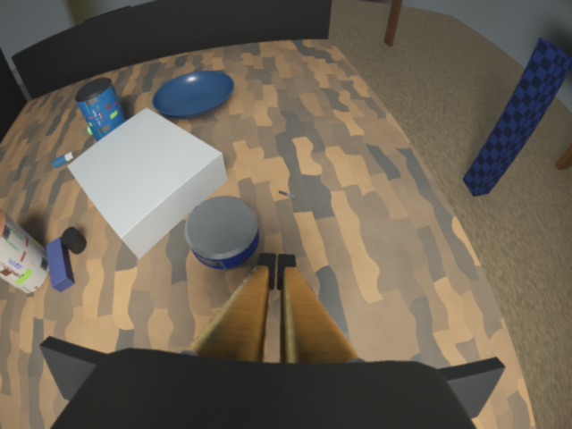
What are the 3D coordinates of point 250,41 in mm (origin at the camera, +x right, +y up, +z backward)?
(-99, 487, -712)

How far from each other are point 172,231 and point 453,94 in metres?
2.660

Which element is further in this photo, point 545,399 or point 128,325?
point 545,399

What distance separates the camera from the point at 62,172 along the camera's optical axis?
414 millimetres

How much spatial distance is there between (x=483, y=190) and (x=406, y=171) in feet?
4.609

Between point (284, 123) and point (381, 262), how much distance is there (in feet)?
0.915

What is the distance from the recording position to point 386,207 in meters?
0.377

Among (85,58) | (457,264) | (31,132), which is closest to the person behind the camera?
(457,264)

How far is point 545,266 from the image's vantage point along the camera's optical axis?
119.4 cm

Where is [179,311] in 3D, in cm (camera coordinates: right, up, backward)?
(-11.8, -10.7, -29.3)

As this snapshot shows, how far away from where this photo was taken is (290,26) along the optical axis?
69.4 centimetres

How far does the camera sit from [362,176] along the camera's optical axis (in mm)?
408

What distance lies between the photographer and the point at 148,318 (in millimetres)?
286

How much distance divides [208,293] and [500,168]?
1.613 metres

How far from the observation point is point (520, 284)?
45.11 inches

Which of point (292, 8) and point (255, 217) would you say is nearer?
point (255, 217)

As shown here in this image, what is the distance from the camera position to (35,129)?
500 mm
